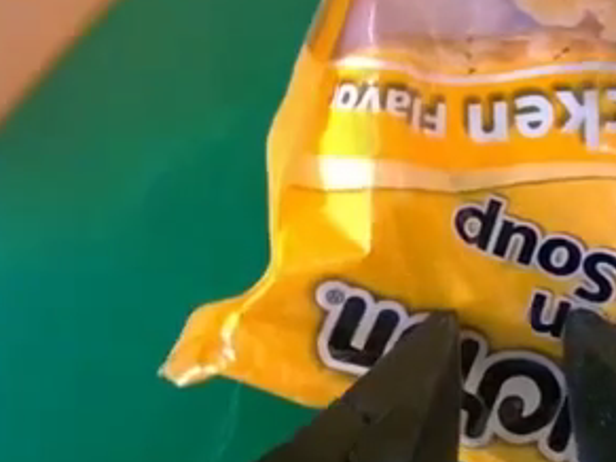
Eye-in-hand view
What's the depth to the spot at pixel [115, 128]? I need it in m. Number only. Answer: 0.151
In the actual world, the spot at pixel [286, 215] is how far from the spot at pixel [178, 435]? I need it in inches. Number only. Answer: 2.5
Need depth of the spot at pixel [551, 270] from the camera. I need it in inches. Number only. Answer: 3.5
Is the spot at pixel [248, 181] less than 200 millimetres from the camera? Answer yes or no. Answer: Yes.
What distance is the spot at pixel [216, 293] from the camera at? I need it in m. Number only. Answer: 0.142
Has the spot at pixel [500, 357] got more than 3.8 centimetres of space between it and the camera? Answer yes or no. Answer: Yes.
